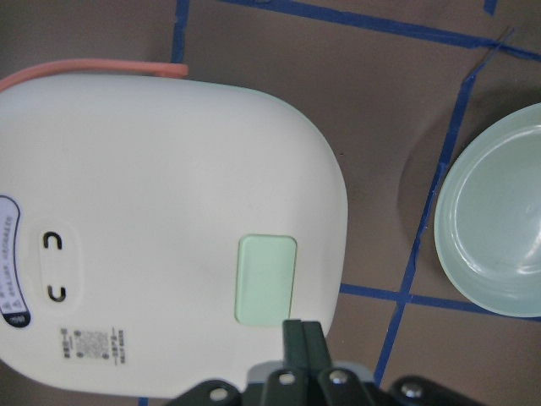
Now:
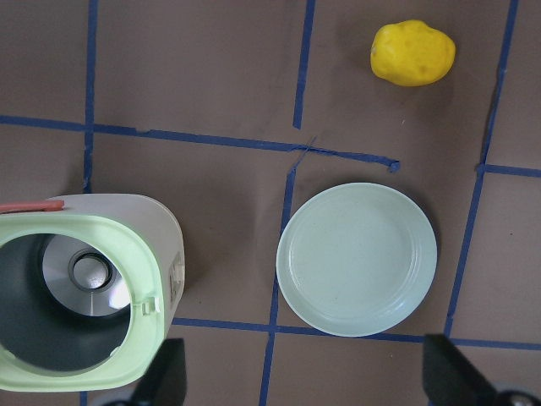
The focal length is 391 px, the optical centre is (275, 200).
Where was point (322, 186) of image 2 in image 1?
[508, 104]
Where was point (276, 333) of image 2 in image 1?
[407, 304]
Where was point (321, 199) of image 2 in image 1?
[513, 121]
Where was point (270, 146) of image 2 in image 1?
[445, 38]
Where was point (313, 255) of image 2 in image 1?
[482, 203]
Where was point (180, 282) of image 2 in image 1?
hidden
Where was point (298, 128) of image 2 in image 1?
[491, 13]
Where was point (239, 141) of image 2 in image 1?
[402, 26]
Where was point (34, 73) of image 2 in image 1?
out of view
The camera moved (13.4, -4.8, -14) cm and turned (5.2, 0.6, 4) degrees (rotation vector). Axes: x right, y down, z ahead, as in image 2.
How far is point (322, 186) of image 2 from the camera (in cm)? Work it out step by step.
Same point in image 1: (508, 104)
Lens distortion: small
With the camera's turn undone = (508, 104) rotated by (-5.2, -0.6, -4) degrees = (492, 126)
Shift in x = 492 - 322 = 170 px
Pixels from centre = 492 - 275 = 217 px
Depth = (focal length · move right - pixels from centre · move ahead) / shift = (391 · 13.4 - 217 · (-14)) / 170 = (5239.4 - (-3038)) / 170 = 8277.4 / 170 = 48.7 cm
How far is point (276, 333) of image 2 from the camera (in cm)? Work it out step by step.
Same point in image 1: (407, 304)
Lens distortion: small
With the camera's turn undone = (407, 304) rotated by (-5.2, -0.6, -4) degrees = (414, 333)
Shift in x = 414 - 276 = 138 px
Pixels from centre = 414 - 275 = 139 px
Depth = (focal length · move right - pixels from centre · move ahead) / shift = (391 · 13.4 - 139 · (-14)) / 138 = (5239.4 - (-1946)) / 138 = 7185.4 / 138 = 52.1 cm
